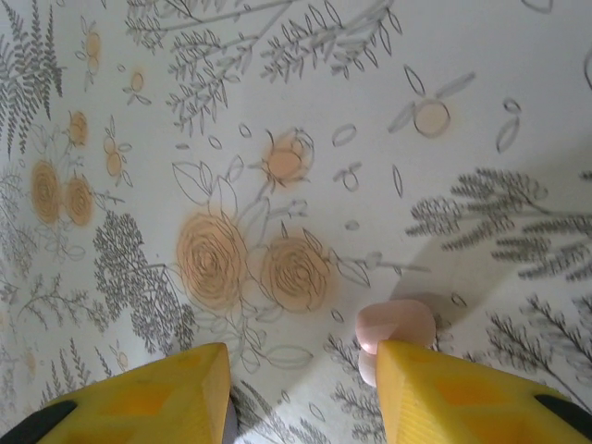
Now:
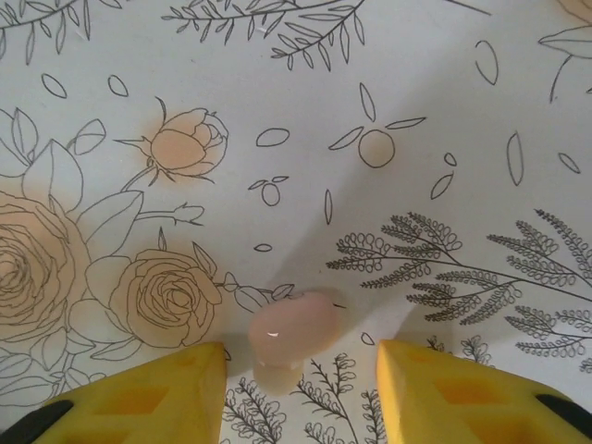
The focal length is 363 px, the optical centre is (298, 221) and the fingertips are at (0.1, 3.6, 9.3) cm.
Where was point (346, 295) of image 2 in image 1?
[429, 259]
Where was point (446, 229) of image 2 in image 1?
[523, 179]
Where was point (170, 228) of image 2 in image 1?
[288, 220]
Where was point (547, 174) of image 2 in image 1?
out of view
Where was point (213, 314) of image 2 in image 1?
[325, 284]
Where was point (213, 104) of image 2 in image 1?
[300, 124]
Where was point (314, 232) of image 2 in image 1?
[390, 205]
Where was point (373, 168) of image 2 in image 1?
[431, 138]
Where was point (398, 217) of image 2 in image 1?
[465, 177]
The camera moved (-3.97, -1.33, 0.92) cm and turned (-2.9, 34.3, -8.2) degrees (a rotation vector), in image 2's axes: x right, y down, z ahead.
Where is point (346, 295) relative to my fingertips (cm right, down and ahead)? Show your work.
Match in image 1: (429, 259)
Lens distortion: small
Corrected for the turn = (429, 259) rotated by (2.9, -34.3, 8.2) degrees = (200, 241)
Disparity in x = 200 - 346 = -146 px
Pixels from centre = 200 - 298 = -98 px
Depth = (focal length * move right - pixels from centre * move ahead) / disparity = (363 * (-3.97) - (-98) * 0.92) / (-146) = (-1441.11 - (-90.16)) / (-146) = -1350.95 / (-146) = 9.3 cm
Right of the camera = (x - centre x) * depth / focal length = (346 - 298) * 9.3 / 363 = 1.2 cm
Down from the camera = (y - centre y) * depth / focal length = (295 - 221) * 9.3 / 363 = 1.9 cm
Offset = (right, down, depth) - fingertips = (1.2, 1.9, 9.3) - (0.1, 3.6, 9.3) = (1.1, -1.7, 0.0) cm
Between the fingers? maybe
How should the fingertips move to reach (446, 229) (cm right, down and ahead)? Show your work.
Match in image 1: (523, 179)
Lens distortion: small
Corrected for the turn = (523, 179) rotated by (2.9, -34.3, 8.2) degrees = (287, 181)
Disparity in x = 287 - 446 = -159 px
Pixels from centre = 287 - 298 = -11 px
Depth = (focal length * move right - pixels from centre * move ahead) / disparity = (363 * (-3.97) - (-11) * 0.92) / (-159) = (-1441.11 - (-10.12)) / (-159) = -1430.99 / (-159) = 9.0 cm
Right of the camera = (x - centre x) * depth / focal length = (446 - 298) * 9.0 / 363 = 3.7 cm
Down from the camera = (y - centre y) * depth / focal length = (229 - 221) * 9.0 / 363 = 0.2 cm
Offset = (right, down, depth) - fingertips = (3.7, 0.2, 9.0) - (0.1, 3.6, 9.3) = (3.6, -3.4, -0.3) cm
Between the fingers? no
